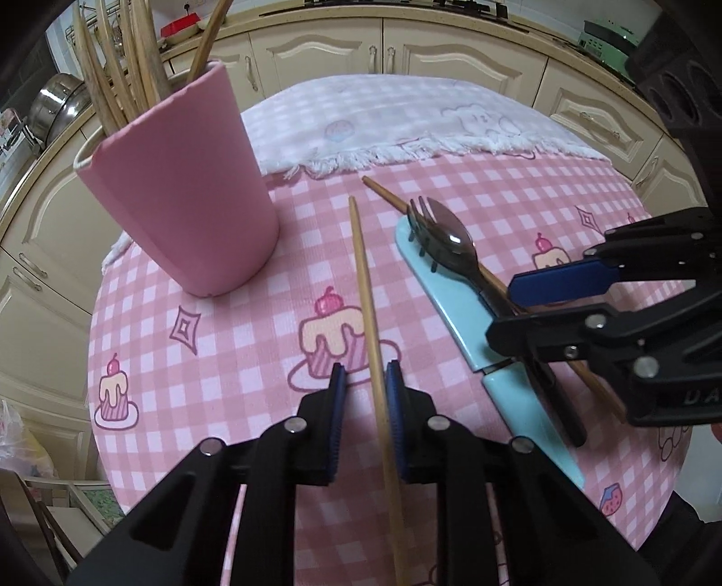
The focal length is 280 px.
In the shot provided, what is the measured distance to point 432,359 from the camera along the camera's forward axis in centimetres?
12.9

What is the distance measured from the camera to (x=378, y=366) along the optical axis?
0.127 meters

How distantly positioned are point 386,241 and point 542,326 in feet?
0.323

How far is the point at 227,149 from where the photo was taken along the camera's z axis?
92 mm

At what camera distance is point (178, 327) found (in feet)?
0.453

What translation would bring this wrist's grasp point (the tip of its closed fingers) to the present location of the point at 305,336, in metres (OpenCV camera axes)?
(-0.029, -0.018, 0.005)

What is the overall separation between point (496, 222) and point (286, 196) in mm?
143

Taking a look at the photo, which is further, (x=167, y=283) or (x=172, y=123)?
(x=167, y=283)

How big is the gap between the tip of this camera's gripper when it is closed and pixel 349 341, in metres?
0.017

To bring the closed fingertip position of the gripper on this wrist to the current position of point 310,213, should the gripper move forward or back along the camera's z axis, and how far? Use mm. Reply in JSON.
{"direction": "forward", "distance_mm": 38}

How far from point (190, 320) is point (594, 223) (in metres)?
0.305

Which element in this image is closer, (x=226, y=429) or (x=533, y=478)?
(x=533, y=478)

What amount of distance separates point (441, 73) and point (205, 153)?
2.347ft

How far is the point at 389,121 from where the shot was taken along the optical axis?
0.687 feet

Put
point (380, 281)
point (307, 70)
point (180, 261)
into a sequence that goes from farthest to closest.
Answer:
point (307, 70) → point (380, 281) → point (180, 261)

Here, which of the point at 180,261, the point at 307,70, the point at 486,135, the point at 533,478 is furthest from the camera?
the point at 307,70

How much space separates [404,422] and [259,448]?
4.5cm

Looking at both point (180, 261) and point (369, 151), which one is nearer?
point (180, 261)

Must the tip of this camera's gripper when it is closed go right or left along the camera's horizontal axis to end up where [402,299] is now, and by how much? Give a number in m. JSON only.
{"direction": "right", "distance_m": 0.020}

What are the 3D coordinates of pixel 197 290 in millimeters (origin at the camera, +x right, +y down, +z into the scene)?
(-95, -7, 138)

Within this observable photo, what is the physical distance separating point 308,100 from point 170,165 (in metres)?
0.236

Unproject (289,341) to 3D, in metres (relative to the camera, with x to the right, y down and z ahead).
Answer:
(-0.037, 0.020, 0.134)

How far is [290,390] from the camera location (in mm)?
124

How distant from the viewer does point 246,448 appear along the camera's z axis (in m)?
0.070

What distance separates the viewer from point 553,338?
0.079m

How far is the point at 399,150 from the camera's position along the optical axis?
0.190 m

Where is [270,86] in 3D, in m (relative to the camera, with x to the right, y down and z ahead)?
(-0.298, -0.688, 0.651)
